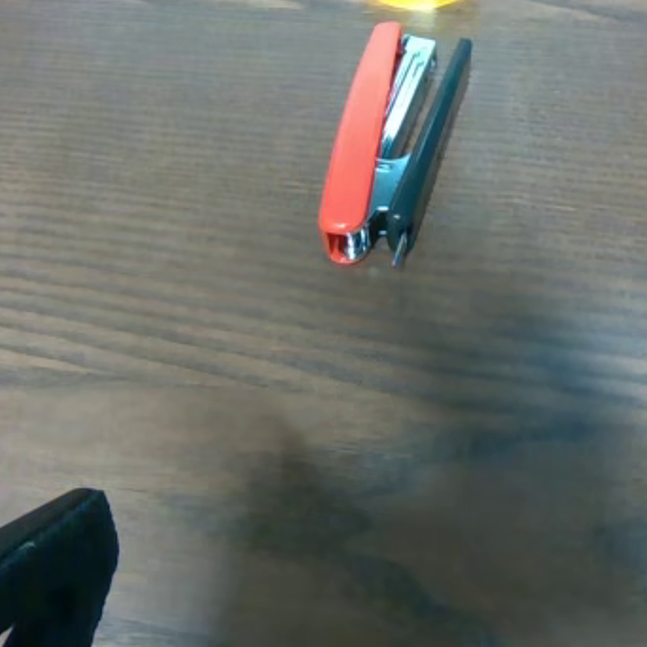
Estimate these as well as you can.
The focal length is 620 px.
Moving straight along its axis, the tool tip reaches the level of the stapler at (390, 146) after 142 mm.
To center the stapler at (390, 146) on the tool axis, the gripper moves 1 mm to the left and 29 mm up.
